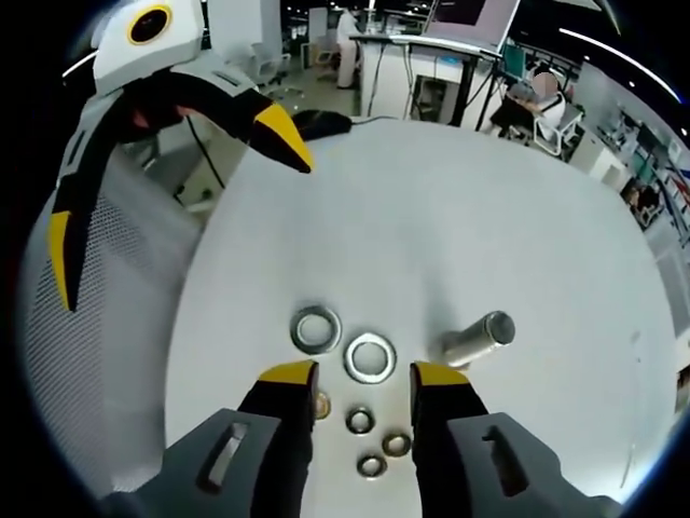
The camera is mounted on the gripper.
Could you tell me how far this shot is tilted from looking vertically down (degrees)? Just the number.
33
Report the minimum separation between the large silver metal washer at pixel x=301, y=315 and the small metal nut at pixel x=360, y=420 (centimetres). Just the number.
4
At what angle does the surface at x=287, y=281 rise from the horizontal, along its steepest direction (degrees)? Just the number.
0
